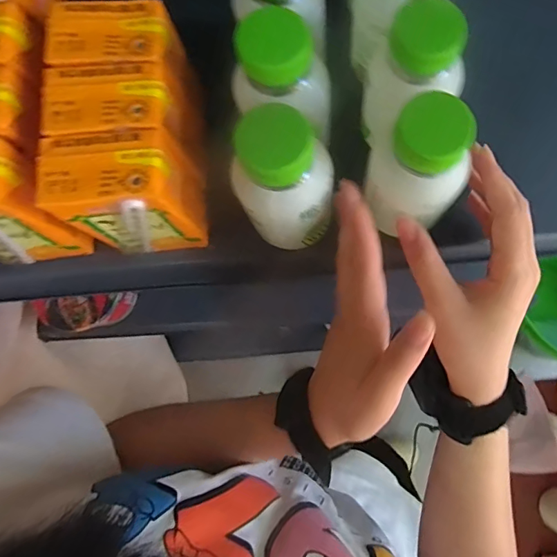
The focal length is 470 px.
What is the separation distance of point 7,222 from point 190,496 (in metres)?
0.194

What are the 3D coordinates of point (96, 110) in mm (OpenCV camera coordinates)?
(-99, -96, 269)

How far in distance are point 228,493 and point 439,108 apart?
0.840 ft

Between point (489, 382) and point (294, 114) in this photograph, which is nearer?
point (294, 114)

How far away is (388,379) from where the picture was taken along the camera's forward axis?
0.268 m

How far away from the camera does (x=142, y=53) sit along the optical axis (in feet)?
0.896

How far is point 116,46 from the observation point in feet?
0.904

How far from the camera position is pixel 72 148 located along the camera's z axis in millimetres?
265

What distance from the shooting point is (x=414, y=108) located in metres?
0.219

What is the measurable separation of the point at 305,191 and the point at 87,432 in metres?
0.254

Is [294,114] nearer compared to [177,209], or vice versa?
[294,114]

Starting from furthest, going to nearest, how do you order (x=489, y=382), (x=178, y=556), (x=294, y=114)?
(x=489, y=382)
(x=178, y=556)
(x=294, y=114)

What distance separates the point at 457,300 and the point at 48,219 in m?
0.260

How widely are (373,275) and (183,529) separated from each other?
171 mm

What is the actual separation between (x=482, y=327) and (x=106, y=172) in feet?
0.760

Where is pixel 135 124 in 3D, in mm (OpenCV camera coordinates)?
(-77, -88, 265)

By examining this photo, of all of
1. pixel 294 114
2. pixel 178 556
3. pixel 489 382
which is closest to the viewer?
pixel 294 114

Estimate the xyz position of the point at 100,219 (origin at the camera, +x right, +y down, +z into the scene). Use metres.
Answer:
(-0.104, -0.038, 0.295)

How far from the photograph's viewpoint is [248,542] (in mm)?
281

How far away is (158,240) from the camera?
13.40 inches

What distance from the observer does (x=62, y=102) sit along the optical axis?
272 millimetres

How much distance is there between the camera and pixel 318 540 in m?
0.285

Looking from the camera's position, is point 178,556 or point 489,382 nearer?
point 178,556
